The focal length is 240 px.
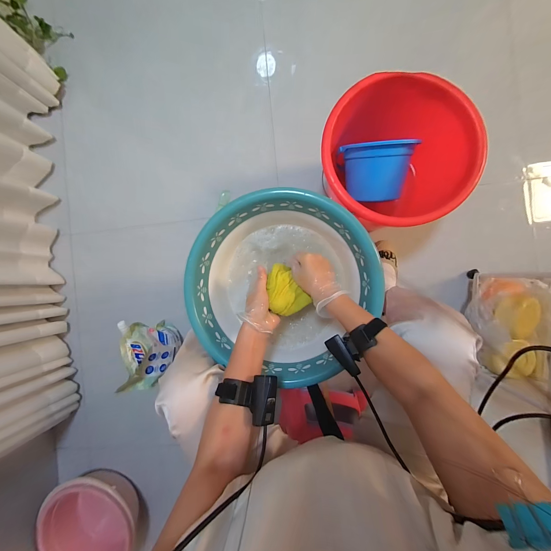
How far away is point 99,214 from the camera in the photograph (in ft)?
3.130

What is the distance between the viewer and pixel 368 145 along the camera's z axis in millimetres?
634

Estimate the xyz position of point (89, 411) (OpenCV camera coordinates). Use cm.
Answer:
(-71.6, 52.4, 94.0)

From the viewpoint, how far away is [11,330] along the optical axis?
0.782 metres

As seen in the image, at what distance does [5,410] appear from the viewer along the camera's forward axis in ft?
2.361

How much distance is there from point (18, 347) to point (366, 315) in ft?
3.443

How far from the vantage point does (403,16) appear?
4.226 feet

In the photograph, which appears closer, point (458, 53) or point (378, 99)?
point (378, 99)

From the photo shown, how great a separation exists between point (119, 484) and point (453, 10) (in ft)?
8.113

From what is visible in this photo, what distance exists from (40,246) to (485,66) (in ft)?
6.200

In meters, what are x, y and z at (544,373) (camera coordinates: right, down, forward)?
(0.603, 0.219, 0.546)

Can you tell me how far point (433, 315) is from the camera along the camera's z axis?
14.98 inches

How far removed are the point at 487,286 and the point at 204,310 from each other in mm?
815

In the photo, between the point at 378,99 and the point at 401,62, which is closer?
the point at 378,99

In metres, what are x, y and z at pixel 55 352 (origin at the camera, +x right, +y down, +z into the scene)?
(-0.785, 0.276, 0.867)

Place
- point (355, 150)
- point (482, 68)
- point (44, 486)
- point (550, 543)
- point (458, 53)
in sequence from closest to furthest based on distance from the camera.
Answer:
point (550, 543)
point (355, 150)
point (44, 486)
point (482, 68)
point (458, 53)

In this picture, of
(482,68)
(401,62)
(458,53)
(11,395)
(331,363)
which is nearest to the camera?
(331,363)

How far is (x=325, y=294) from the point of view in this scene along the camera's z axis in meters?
0.434

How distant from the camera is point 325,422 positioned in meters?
0.489

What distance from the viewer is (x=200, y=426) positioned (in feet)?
1.287

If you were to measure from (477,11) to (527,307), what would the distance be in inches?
50.90

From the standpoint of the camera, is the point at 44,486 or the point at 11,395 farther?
the point at 44,486

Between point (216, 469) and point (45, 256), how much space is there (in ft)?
3.368
